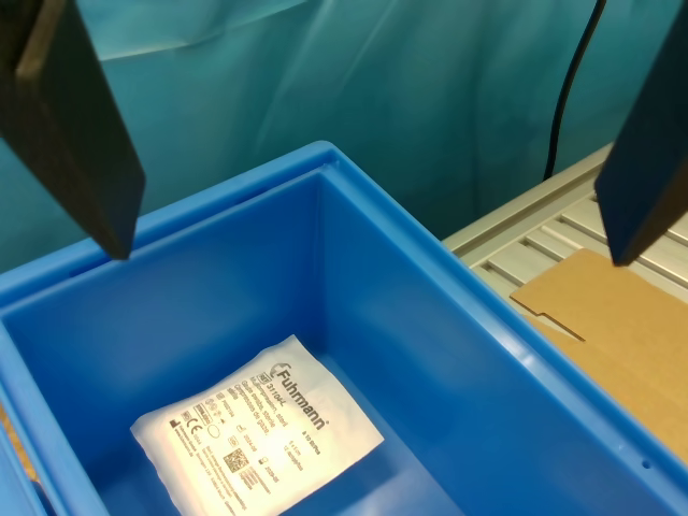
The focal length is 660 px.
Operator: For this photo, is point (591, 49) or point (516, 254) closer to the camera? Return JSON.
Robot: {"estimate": "point (516, 254)"}
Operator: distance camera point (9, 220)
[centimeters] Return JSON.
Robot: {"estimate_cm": 40.9}
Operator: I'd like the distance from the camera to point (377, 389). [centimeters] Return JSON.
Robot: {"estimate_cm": 33.2}
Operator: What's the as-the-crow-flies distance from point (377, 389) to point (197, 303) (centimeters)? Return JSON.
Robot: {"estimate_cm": 10.3}
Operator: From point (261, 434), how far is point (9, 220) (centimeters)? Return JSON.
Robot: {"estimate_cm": 21.7}
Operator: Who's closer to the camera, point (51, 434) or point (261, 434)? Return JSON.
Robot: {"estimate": "point (51, 434)"}
